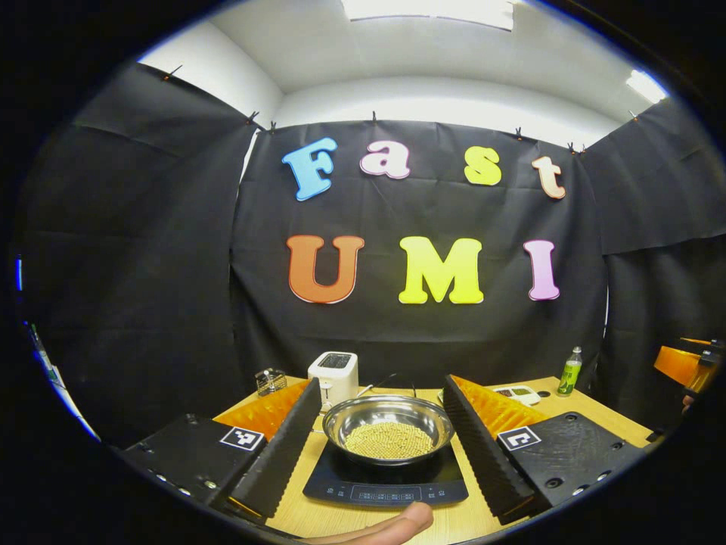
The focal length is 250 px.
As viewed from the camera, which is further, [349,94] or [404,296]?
[349,94]

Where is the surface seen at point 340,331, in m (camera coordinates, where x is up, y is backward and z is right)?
(-0.267, -0.946, -0.093)

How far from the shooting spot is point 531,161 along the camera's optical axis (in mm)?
921

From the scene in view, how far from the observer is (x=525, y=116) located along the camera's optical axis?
1021 millimetres

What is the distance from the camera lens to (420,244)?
953 millimetres

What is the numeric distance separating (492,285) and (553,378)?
55.9cm

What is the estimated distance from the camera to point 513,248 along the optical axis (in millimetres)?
892

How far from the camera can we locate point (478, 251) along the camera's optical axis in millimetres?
922

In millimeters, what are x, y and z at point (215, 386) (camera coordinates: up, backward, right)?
(-539, -783, -647)

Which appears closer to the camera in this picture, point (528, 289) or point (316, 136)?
point (528, 289)

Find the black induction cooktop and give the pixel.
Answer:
(386, 483)

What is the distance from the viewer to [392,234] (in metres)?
0.978

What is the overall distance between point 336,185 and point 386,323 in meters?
0.713

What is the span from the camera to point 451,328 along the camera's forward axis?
88.9 cm

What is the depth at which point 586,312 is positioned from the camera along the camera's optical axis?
0.740 metres

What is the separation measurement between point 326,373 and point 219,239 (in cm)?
78.5

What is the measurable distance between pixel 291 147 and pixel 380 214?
2.186 feet
